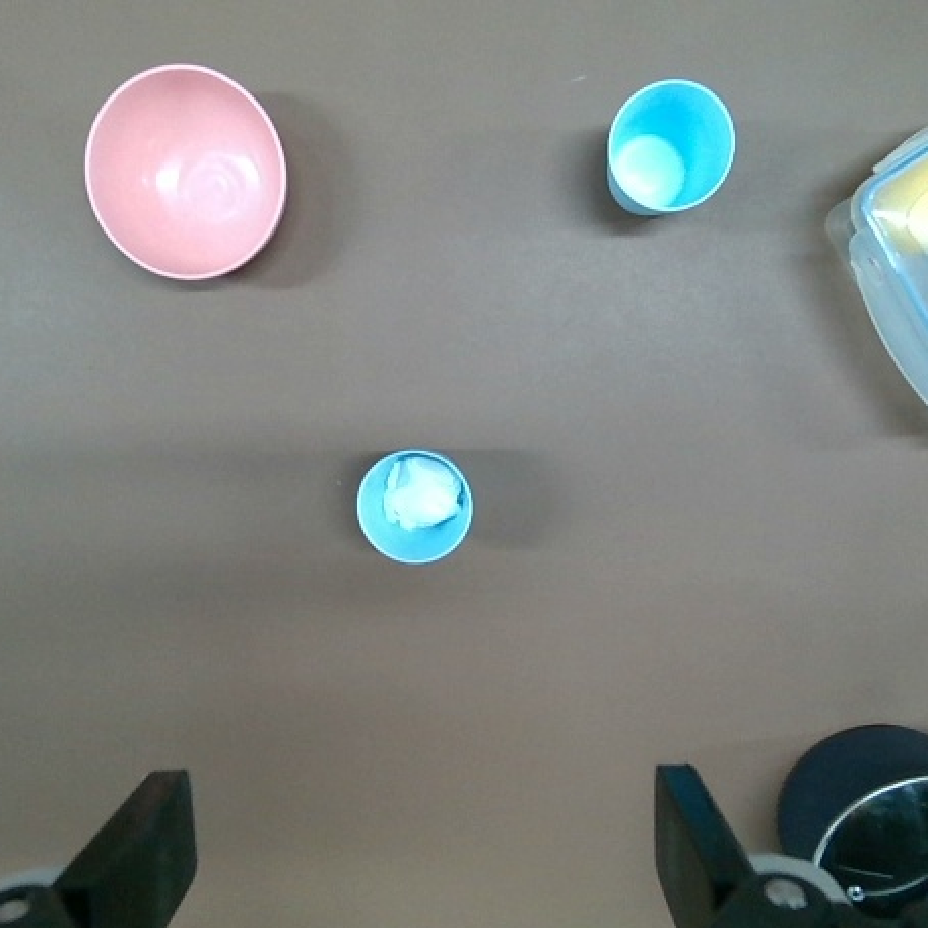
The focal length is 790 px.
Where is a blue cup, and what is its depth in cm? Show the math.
Location: (673, 130)
Edges: (671, 80), (671, 212)
Size in the image = 212 - 80 = 132 px
Real size ≈ 8.7 cm
Distance from the camera = focal length × real size / size in the image = 790 × 8.7 / 132 = 52.1 cm
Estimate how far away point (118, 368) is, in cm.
59.1
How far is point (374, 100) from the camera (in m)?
0.552
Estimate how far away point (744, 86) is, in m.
0.542
